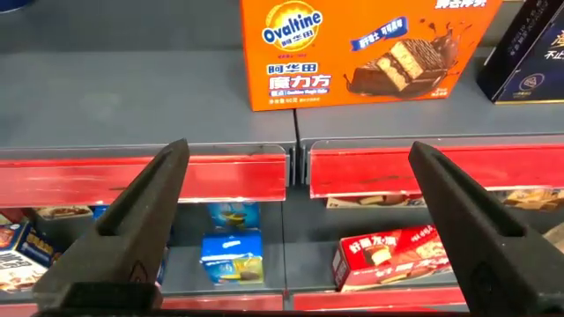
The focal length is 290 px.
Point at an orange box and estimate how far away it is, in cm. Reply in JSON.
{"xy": [361, 53], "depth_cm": 23.5}
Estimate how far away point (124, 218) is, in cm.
8.2
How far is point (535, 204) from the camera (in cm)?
65.1
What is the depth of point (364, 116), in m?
0.27
